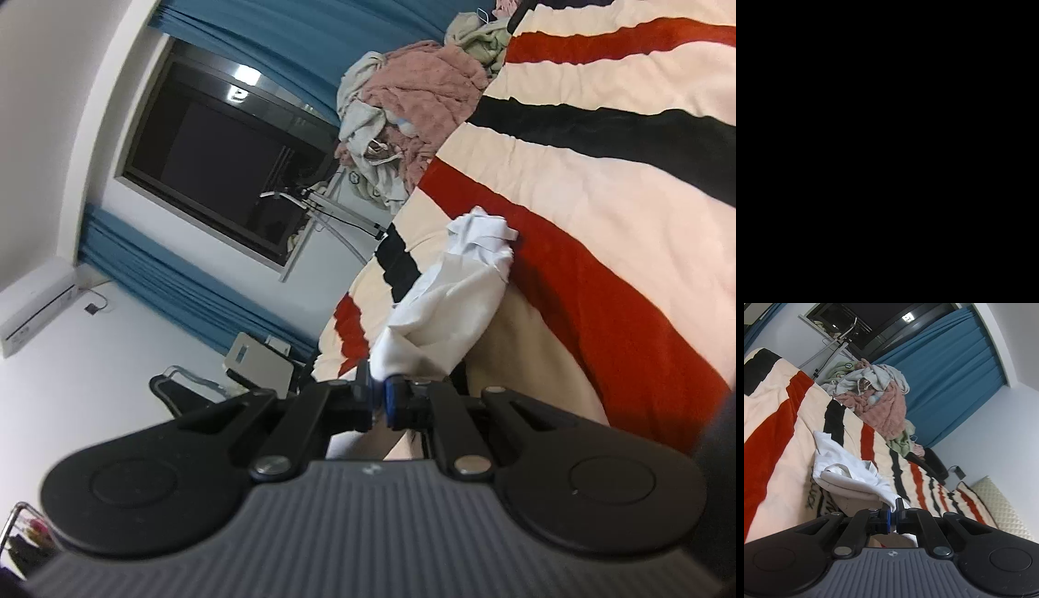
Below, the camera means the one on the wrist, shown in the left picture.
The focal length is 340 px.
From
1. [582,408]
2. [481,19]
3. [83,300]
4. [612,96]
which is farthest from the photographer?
[83,300]

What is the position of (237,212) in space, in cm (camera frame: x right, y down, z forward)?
(-92.5, -49.9, 215.8)

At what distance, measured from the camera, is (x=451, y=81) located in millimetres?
1142

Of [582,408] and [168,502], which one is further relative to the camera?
[582,408]

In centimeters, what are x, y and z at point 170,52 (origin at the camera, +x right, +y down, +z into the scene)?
(-136.0, -155.2, 157.3)

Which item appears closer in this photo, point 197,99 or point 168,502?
point 168,502

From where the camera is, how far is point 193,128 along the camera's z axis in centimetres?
189.1

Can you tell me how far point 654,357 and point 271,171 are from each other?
222.4 centimetres

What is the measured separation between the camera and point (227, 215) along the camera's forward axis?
216.4cm

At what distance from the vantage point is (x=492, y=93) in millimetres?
685

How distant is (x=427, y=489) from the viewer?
2.06 inches

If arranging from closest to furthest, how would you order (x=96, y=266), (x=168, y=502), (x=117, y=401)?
(x=168, y=502), (x=117, y=401), (x=96, y=266)

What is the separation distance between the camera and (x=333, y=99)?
167.1 cm

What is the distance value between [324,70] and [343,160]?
58.9 centimetres

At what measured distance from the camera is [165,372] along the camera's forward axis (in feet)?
6.031

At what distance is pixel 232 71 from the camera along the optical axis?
5.676 ft

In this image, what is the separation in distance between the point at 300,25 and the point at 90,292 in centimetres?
229.0

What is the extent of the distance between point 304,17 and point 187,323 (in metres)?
2.165

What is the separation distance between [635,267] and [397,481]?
0.272 meters

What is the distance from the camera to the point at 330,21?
4.854 feet

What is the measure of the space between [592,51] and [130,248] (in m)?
2.699

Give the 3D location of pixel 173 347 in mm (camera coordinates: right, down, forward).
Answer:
(-1410, 435, 2086)

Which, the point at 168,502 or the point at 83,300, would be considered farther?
the point at 83,300
